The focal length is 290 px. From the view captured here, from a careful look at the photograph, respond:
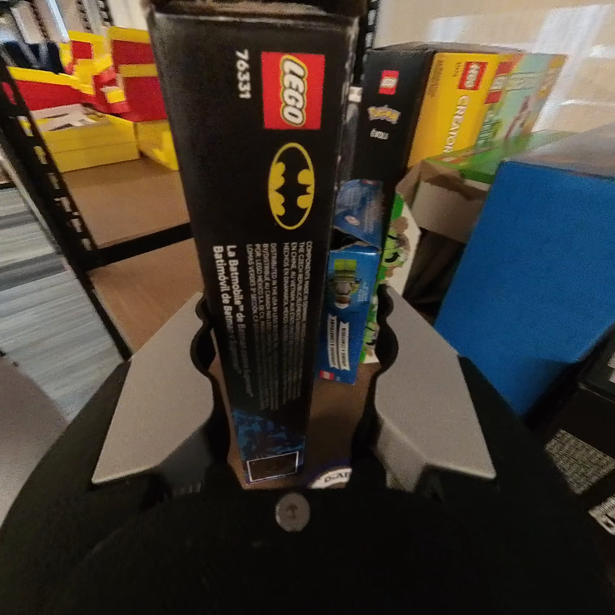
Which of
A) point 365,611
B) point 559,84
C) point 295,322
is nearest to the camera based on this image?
point 365,611

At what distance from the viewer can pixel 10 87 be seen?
11.74 inches

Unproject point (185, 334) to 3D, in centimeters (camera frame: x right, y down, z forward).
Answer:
(-4.2, 0.9, 9.8)

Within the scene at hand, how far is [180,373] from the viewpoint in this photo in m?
0.082

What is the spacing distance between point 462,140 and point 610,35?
309mm

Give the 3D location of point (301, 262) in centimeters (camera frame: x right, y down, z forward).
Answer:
(-0.2, -1.5, 9.8)

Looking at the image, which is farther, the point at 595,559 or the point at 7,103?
the point at 7,103

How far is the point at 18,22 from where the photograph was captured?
2339mm

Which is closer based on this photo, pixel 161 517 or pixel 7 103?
pixel 161 517

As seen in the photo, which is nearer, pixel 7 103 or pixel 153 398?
pixel 153 398

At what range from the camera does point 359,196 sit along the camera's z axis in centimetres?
24.9

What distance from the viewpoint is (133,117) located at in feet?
2.768

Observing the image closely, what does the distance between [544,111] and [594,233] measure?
48.7cm

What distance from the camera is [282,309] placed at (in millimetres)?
109

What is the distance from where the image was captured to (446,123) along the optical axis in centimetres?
30.5

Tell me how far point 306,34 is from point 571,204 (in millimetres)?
138

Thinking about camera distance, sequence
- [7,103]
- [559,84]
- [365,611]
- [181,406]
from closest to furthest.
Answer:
[365,611] < [181,406] < [7,103] < [559,84]

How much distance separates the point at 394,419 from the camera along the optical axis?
0.070 metres

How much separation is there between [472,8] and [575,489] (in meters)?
0.646

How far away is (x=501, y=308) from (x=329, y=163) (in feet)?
0.489

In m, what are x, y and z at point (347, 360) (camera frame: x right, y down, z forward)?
(0.036, 0.048, 0.265)

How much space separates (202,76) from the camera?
0.065 m
